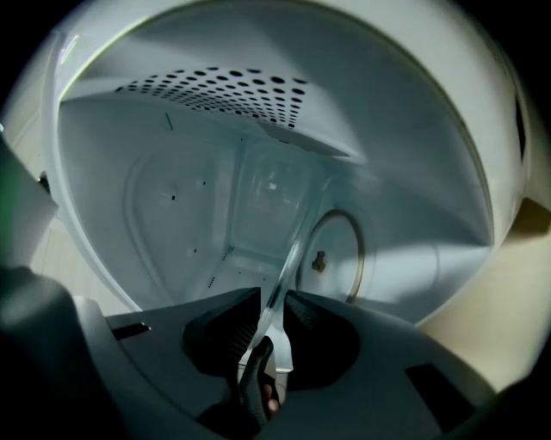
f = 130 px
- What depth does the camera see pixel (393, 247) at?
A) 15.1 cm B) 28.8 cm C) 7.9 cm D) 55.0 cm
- C
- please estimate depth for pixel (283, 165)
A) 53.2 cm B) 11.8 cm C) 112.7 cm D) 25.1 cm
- D
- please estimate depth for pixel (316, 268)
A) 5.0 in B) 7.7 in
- B
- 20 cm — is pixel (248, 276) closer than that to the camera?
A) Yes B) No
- B
